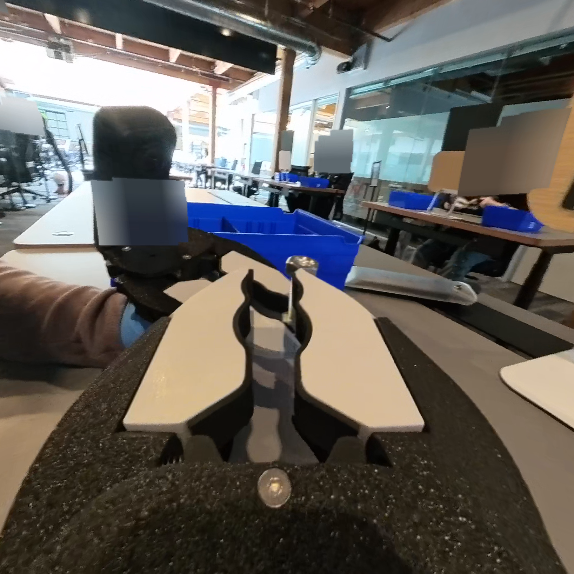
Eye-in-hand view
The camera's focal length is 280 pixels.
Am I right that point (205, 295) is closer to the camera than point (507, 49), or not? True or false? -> True
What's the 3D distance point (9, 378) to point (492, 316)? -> About 0.579 meters apart.
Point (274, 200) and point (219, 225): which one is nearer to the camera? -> Point (219, 225), it seems.
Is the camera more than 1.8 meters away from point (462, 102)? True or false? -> True
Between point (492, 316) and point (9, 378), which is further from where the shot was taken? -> Point (492, 316), by depth.
